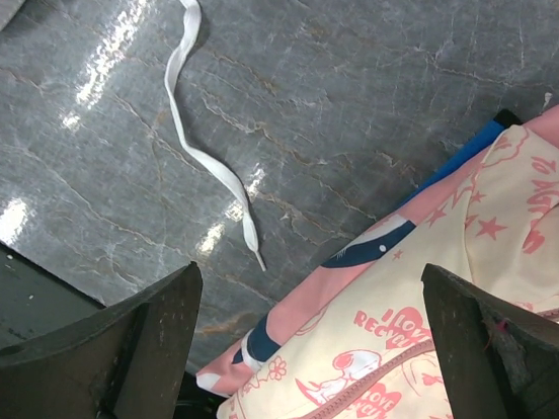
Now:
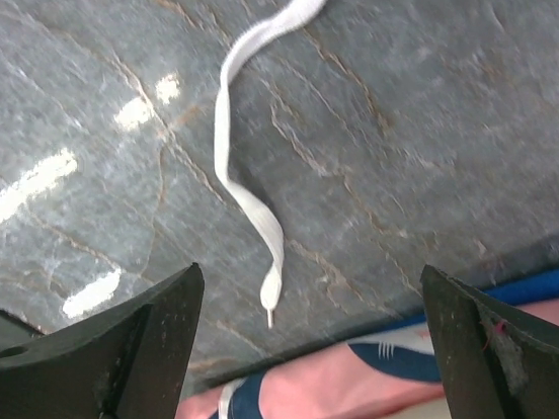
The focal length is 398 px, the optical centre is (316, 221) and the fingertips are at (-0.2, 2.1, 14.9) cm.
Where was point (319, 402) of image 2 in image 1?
[304, 308]
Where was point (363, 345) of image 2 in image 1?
[329, 260]
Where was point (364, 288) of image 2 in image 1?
[318, 218]
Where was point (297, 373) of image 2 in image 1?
[289, 299]
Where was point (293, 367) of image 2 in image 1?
[287, 298]
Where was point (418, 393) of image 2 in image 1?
[364, 267]
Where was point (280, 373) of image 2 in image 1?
[279, 305]
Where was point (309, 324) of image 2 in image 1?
[293, 263]
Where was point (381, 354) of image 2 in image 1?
[338, 257]
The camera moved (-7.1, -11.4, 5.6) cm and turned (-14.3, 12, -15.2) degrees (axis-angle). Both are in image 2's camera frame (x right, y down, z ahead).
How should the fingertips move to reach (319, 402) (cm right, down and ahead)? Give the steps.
In image 1: (304, 308)
Lens distortion: small
Corrected for the turn = (304, 308) rotated by (14.3, -12, 15.2) degrees = (211, 192)
Disparity in y = 192 - 402 = -210 px
Pixels from centre = 192 - 221 = -29 px
Depth = (focal length × move down - pixels from centre × move ahead) / disparity = (398 × (-11.4) - (-29) × 5.6) / (-210) = (-4537.2 - (-162.4)) / (-210) = -4374.8 / (-210) = 20.8 cm
Right of the camera = (x - centre x) × depth / focal length = (319 - 316) × 20.8 / 398 = 0.2 cm
Down from the camera = (y - centre y) × depth / focal length = (402 - 221) × 20.8 / 398 = 9.5 cm
Offset = (right, down, depth) - fingertips = (0.2, 9.5, 20.8) - (-0.2, 2.1, 14.9) = (0.4, 7.4, 5.9) cm
Between the fingers? no
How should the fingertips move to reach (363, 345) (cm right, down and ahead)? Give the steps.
In image 1: (329, 260)
Lens distortion: small
Corrected for the turn = (329, 260) rotated by (14.3, -12, 15.2) degrees = (248, 151)
Disparity in y = 151 - 345 = -194 px
Pixels from centre = 151 - 221 = -70 px
Depth = (focal length × move down - pixels from centre × move ahead) / disparity = (398 × (-11.4) - (-70) × 5.6) / (-194) = (-4537.2 - (-392)) / (-194) = -4145.2 / (-194) = 21.4 cm
Right of the camera = (x - centre x) × depth / focal length = (363 - 316) × 21.4 / 398 = 2.5 cm
Down from the camera = (y - centre y) × depth / focal length = (345 - 221) × 21.4 / 398 = 6.7 cm
Offset = (right, down, depth) - fingertips = (2.5, 6.7, 21.4) - (-0.2, 2.1, 14.9) = (2.7, 4.6, 6.5) cm
Between the fingers? no
